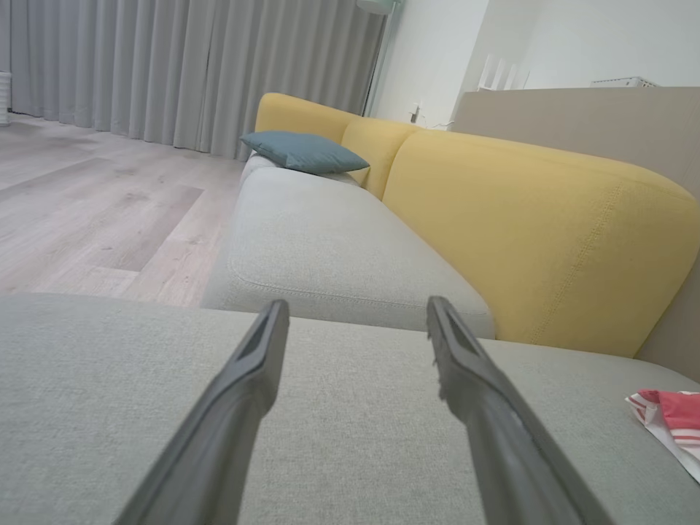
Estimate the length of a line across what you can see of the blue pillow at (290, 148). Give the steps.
True size ≈ 64.6 cm
Edges: (240, 138), (368, 166)
Size in pixels = √((368 - 240)² + (166 - 138)²) = 131 px
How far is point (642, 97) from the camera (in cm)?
86.3
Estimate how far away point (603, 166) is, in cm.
66.7
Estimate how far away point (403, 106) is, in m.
2.465
